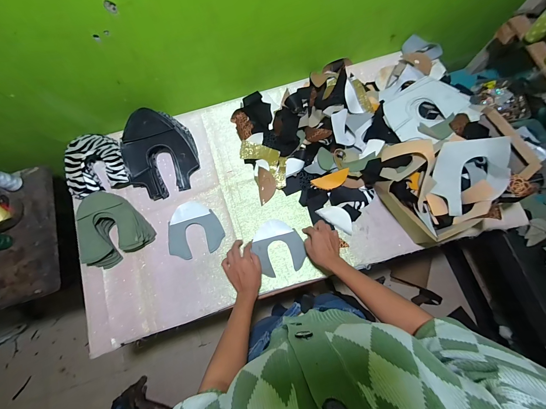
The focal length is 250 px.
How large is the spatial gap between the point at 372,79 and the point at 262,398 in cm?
88.7

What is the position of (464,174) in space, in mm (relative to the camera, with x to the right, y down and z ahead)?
(471, -74, 616)

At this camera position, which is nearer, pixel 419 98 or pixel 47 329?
pixel 419 98

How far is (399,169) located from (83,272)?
2.913 ft

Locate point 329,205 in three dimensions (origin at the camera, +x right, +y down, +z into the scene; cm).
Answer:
(16.0, 0.3, 71.4)

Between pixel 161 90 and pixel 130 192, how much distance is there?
1.006ft

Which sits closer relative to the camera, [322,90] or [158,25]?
[158,25]

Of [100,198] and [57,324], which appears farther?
[57,324]

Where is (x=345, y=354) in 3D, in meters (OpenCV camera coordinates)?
(0.076, 0.157, 0.262)

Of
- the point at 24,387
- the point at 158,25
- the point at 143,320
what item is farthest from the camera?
the point at 24,387

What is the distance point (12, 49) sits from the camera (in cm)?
51.2

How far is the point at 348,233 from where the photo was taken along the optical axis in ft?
2.256

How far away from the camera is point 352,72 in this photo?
2.685 ft

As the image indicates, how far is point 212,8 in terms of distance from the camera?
54.6cm

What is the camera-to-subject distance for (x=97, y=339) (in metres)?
0.647

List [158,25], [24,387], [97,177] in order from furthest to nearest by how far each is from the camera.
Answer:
[24,387] > [97,177] > [158,25]

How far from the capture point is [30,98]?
61.6 cm

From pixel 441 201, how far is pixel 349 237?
0.254 metres

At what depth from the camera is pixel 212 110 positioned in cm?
80.3

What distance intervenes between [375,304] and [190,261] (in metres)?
0.472

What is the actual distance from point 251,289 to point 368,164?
449mm

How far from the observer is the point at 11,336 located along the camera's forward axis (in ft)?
4.505

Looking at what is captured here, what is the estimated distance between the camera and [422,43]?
2.565 ft
